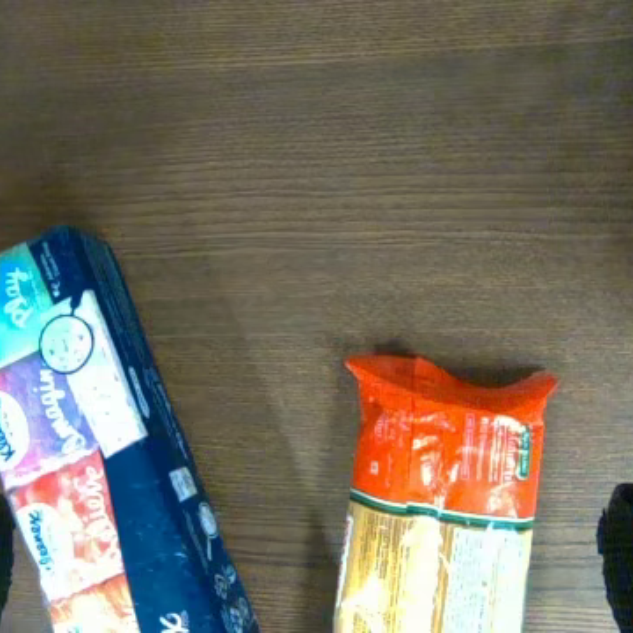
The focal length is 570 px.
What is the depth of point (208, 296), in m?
0.313
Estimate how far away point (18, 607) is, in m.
0.085
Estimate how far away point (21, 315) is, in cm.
26.6
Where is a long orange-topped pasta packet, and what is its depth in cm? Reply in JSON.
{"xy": [452, 433], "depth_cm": 25.1}
